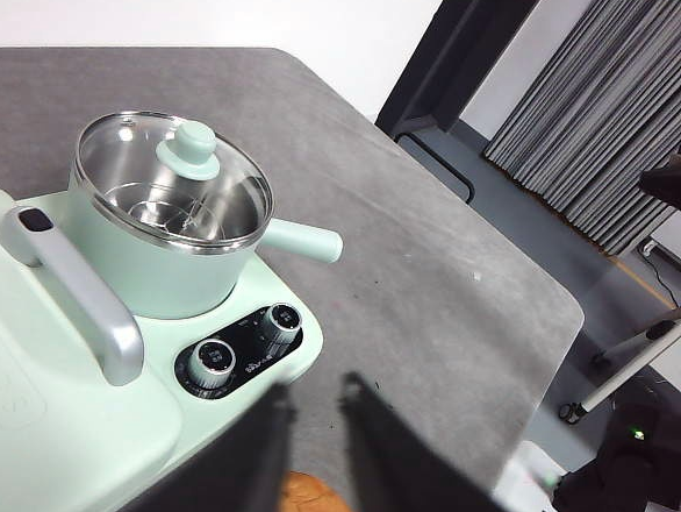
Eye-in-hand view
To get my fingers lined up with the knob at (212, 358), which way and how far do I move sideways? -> Close to 81 millimeters left.
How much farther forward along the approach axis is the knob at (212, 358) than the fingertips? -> 245 millimeters.
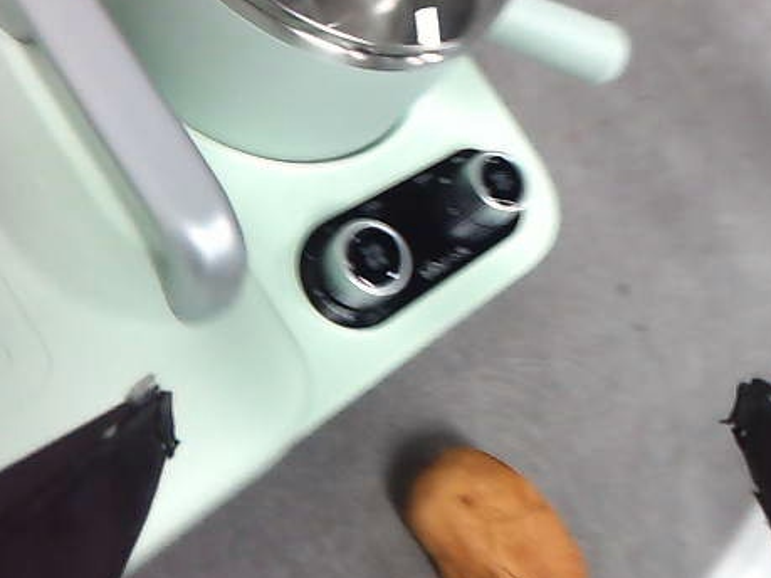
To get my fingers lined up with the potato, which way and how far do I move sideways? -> Close to 17 millimeters right.
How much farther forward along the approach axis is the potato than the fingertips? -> 153 millimeters.
